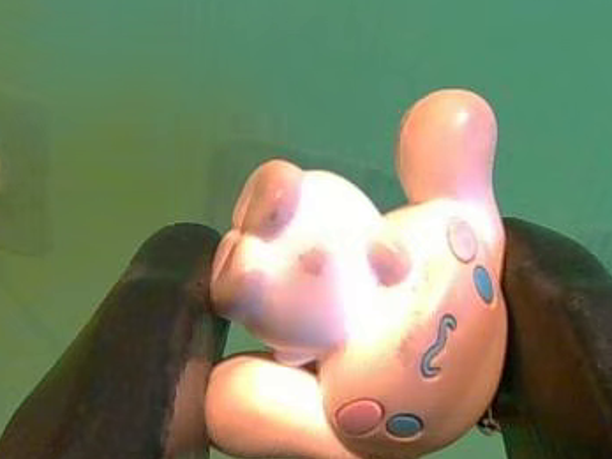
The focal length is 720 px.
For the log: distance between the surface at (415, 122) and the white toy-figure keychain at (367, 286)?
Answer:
0.023 m
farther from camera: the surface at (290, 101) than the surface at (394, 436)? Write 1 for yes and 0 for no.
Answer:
1
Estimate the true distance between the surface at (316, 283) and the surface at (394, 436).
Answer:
0.020 m
